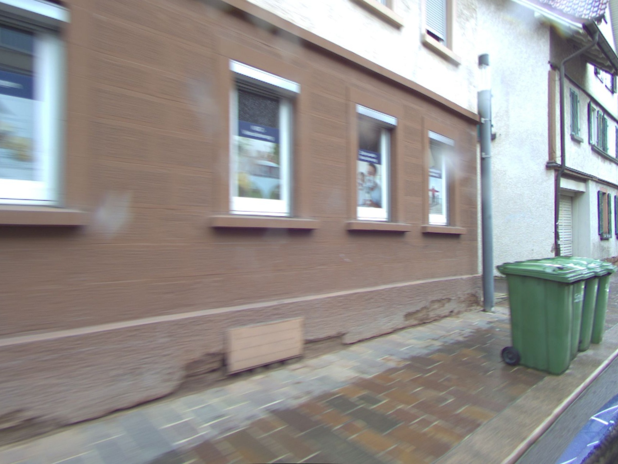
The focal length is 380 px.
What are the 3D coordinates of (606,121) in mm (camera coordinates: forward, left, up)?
(15032, -11387, 4074)

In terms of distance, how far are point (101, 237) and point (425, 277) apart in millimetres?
4627

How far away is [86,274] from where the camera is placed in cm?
280

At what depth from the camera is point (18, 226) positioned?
2526mm

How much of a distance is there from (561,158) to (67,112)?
465 inches

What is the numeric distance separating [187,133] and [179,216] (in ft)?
2.33

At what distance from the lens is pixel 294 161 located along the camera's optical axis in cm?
433

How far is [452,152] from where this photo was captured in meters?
6.76

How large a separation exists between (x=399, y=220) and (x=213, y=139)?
9.84 ft

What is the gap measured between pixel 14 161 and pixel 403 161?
458 centimetres

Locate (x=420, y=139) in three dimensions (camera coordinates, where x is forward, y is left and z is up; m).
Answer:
(5.96, -1.71, 1.37)

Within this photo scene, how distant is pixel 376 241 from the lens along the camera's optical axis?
5.17m

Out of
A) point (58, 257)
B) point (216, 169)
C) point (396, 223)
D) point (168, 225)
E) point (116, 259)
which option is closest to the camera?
point (58, 257)

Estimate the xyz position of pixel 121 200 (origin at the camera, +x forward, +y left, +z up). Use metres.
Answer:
(2.98, 1.49, 0.24)

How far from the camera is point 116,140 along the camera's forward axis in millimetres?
2947

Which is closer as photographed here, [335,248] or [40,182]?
[40,182]

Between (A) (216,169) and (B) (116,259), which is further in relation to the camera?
(A) (216,169)

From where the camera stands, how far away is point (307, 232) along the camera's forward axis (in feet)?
14.1

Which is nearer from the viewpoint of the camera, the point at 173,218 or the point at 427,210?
the point at 173,218

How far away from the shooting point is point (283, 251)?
13.4 feet

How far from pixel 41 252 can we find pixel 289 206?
2402 millimetres

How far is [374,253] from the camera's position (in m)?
5.13

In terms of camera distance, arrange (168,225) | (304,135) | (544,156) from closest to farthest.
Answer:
1. (168,225)
2. (304,135)
3. (544,156)
